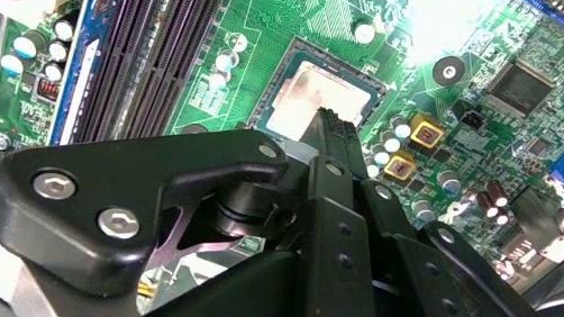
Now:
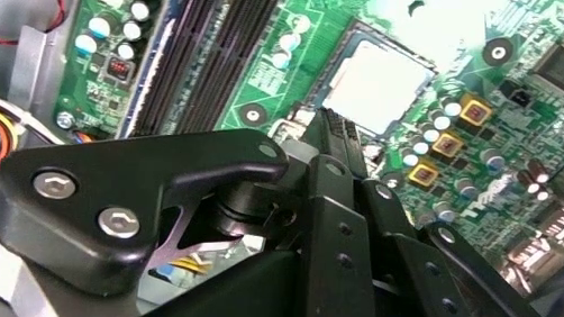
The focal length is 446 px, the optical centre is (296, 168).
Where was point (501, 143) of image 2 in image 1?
[458, 165]
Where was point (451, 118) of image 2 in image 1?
[401, 140]
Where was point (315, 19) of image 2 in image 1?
[253, 38]
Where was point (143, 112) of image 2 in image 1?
[79, 134]
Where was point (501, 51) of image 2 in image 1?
[452, 70]
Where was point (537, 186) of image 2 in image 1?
[496, 209]
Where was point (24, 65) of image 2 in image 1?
out of view
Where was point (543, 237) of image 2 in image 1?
[507, 260]
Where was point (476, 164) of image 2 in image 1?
[433, 186]
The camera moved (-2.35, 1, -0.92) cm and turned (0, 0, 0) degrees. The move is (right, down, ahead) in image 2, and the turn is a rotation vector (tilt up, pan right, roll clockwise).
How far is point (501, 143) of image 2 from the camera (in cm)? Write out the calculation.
Match in image 1: (458, 165)
Lens distortion: small
Corrected for the turn = (458, 165) rotated by (0, 0, 0) degrees = (458, 165)
Shift in x = 458 − 501 = -43 px
Pixels from centre = 458 − 296 = 162 px
Depth = (focal length × move right − pixels from centre × move ahead) / shift = (446 × (-2.35) − 162 × (-0.92)) / (-43) = (-1048.1 − (-149.04)) / (-43) = -899.06 / (-43) = 20.9 cm
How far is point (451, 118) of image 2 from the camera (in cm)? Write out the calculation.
Match in image 1: (401, 140)
Lens distortion: small
Corrected for the turn = (401, 140) rotated by (0, 0, 0) degrees = (401, 140)
Shift in x = 401 − 451 = -50 px
Pixels from centre = 401 − 296 = 105 px
Depth = (focal length × move right − pixels from centre × move ahead) / shift = (446 × (-2.35) − 105 × (-0.92)) / (-50) = (-1048.1 − (-96.6)) / (-50) = -951.5 / (-50) = 19.0 cm
